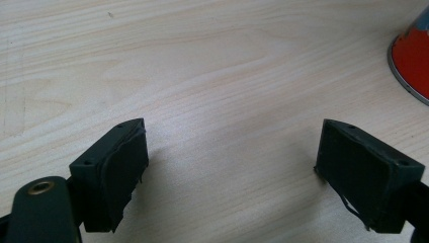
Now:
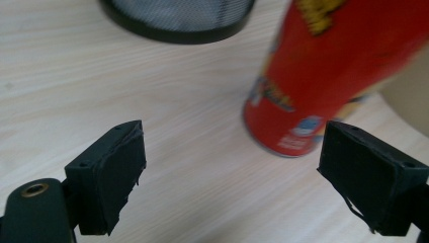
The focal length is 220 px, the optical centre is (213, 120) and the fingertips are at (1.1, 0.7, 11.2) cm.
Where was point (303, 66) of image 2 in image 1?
out of view
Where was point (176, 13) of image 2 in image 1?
out of view
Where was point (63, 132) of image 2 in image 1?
[167, 64]
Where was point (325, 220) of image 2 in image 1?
out of view
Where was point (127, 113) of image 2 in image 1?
[237, 49]
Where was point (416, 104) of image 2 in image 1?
out of view
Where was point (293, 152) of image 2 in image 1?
out of view
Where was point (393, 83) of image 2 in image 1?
out of view
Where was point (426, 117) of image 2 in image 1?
out of view
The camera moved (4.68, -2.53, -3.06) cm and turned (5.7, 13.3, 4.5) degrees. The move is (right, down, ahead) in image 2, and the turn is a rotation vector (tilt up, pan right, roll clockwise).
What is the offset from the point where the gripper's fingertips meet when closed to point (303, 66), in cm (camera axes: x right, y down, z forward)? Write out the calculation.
Match in image 1: out of view, so can't triangulate
Estimated depth ≈ 11.5 cm
Right of the camera = (x - centre x) · depth / focal length = (303 - 213) · 11.5 / 220 = 4.7 cm
Down from the camera = (y - centre y) · depth / focal length = (66 - 120) · 11.5 / 220 = -2.8 cm
From the fingertips = (right, down, depth) - fingertips = (4.7, -2.8, 11.5) - (1.1, 0.7, 11.2) = (3.6, -3.5, 0.3) cm
Would the fingertips close on that exact spot? no
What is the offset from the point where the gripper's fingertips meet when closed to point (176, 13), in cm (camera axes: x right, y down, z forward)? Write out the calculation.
Match in image 1: out of view, so can't triangulate
Estimated depth ≈ 20.4 cm
Right of the camera = (x - centre x) · depth / focal length = (176 - 213) · 20.4 / 220 = -3.4 cm
Down from the camera = (y - centre y) · depth / focal length = (13 - 120) · 20.4 / 220 = -9.9 cm
From the fingertips = (right, down, depth) - fingertips = (-3.4, -9.9, 20.4) - (1.1, 0.7, 11.2) = (-4.5, -10.6, 9.2) cm
Would the fingertips close on that exact spot? no
